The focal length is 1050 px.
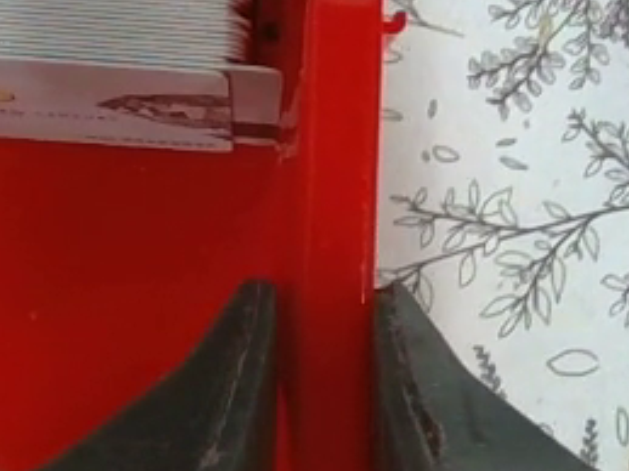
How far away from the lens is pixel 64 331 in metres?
0.20

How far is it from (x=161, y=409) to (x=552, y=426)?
0.457 feet

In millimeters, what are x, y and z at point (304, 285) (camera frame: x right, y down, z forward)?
(-1, 6, 132)

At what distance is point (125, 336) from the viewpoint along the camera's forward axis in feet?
0.67

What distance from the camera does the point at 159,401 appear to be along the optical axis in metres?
0.10

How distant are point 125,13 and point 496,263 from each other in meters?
0.10

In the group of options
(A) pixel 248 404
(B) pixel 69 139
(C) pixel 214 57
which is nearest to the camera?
(A) pixel 248 404

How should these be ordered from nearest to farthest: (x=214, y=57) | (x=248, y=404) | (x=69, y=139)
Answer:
(x=248, y=404), (x=214, y=57), (x=69, y=139)

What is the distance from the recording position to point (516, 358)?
0.22m

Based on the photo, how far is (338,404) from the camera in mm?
132

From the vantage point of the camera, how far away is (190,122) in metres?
0.18

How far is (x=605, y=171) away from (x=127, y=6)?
0.372 feet

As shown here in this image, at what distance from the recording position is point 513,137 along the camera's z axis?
0.22 metres

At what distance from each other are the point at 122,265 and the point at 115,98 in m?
0.05

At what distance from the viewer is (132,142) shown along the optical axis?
0.20m

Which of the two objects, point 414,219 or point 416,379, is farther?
point 414,219

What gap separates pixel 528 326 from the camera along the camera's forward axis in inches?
8.57

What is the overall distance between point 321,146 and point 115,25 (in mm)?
38

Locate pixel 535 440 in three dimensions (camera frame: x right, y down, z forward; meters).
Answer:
(0.019, 0.017, 0.090)

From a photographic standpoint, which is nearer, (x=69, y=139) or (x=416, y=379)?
(x=416, y=379)

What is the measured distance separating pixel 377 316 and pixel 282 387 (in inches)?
0.65

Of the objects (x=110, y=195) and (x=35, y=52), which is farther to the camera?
(x=110, y=195)

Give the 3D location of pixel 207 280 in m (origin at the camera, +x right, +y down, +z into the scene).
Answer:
(-0.021, 0.008, 0.205)
